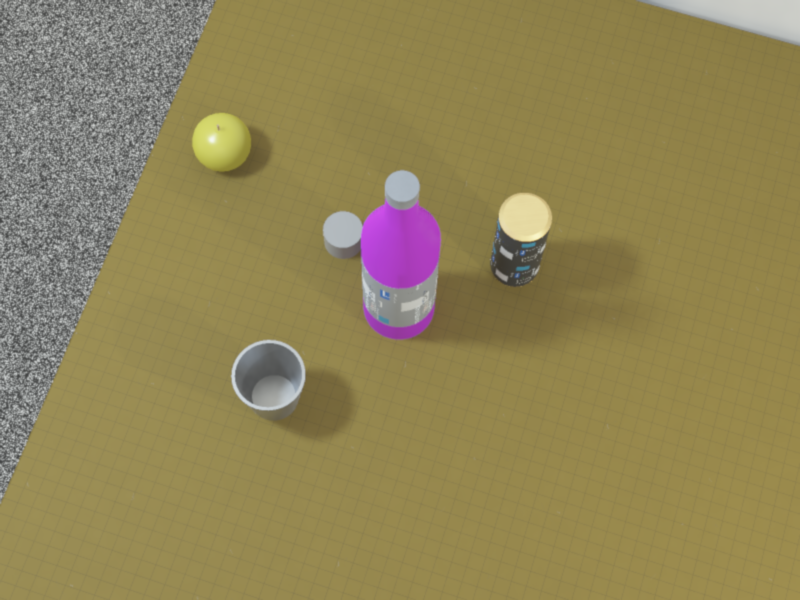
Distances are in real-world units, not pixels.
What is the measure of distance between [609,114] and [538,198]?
0.236 m

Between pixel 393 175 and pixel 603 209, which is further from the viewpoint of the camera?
pixel 603 209

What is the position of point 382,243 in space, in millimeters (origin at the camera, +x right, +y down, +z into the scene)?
(-16, -52, 1308)

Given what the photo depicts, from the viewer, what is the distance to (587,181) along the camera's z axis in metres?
1.571

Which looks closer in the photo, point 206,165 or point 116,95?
point 206,165

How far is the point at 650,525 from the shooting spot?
143.6 cm

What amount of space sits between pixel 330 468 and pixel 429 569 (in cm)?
14.4

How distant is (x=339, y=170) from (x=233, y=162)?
0.392 feet

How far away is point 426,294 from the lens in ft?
4.616

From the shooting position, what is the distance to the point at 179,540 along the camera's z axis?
4.676 ft

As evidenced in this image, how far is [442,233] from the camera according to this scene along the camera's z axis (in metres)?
1.547

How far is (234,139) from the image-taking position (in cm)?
152.4

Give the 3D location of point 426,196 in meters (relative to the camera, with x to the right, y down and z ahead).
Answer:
(0.029, -0.114, 1.562)

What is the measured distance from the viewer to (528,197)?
1416 millimetres

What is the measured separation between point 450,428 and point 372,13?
1.658ft

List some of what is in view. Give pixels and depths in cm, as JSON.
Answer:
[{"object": "bottle", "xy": [400, 261], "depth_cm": 131.6}, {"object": "cup", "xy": [269, 378], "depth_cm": 148.2}]

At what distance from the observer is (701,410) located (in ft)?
4.853

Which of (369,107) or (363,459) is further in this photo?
(369,107)
